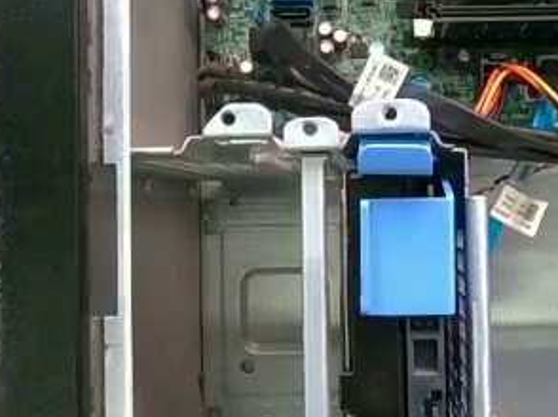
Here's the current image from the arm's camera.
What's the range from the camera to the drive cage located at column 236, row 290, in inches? 12.9 in
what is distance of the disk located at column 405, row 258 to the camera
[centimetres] 16.5 cm
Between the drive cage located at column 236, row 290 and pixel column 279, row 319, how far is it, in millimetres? 22 mm
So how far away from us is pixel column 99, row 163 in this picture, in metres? 0.163 m
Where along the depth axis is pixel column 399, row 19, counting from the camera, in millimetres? 291 mm
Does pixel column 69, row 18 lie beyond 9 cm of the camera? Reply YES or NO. YES
